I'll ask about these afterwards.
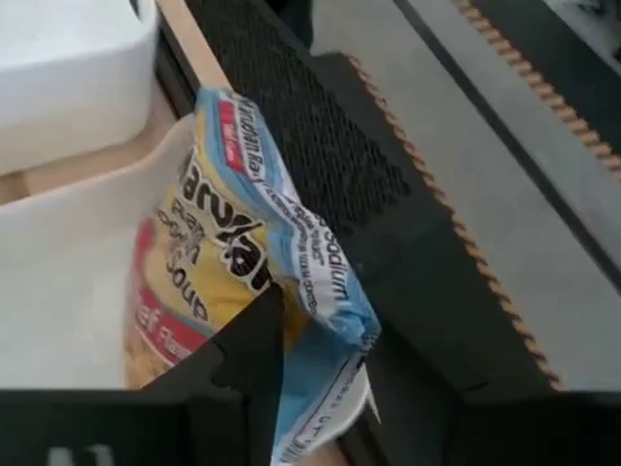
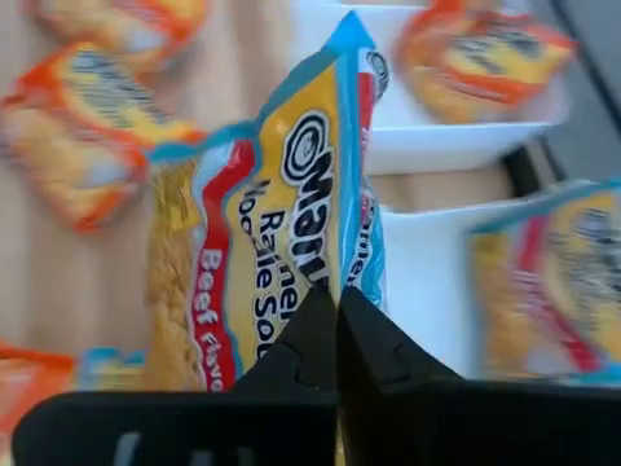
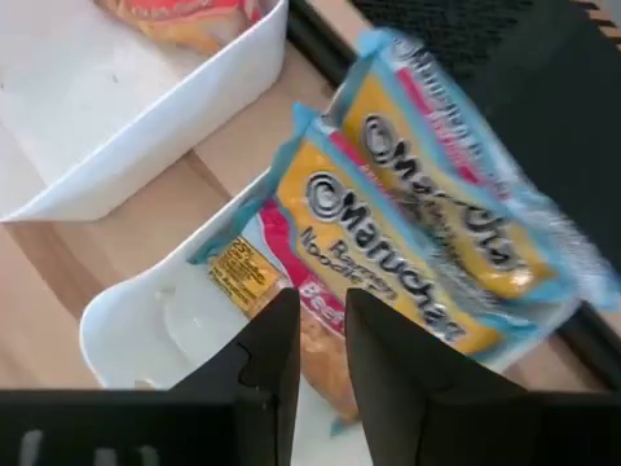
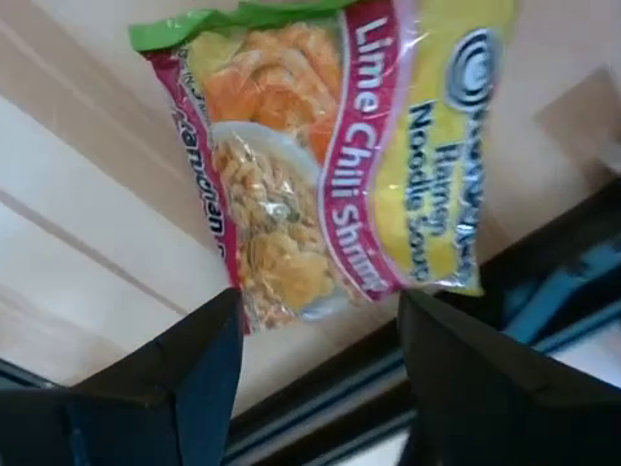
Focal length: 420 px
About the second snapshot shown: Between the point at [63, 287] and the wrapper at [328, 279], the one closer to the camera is the wrapper at [328, 279].
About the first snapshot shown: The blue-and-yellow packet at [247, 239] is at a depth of 113 millimeters.
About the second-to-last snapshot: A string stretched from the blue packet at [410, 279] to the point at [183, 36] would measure 189 millimeters.
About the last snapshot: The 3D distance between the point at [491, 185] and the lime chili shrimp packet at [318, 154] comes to 107 millimeters.
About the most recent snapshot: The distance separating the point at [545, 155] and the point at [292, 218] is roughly 128 millimeters.
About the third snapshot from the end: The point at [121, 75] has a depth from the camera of 313 millimeters.
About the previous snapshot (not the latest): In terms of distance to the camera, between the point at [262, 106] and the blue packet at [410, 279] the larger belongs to the point at [262, 106].
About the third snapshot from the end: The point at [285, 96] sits 137 millimeters from the camera.
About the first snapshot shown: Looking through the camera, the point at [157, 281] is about 141 millimeters away.
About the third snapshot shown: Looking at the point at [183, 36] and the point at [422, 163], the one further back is the point at [183, 36].
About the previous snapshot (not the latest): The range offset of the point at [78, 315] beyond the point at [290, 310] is 174 millimeters.
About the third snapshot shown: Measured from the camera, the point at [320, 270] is 204 millimeters away.
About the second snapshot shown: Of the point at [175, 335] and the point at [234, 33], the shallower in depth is the point at [175, 335].
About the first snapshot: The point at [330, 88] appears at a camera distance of 693 millimeters.
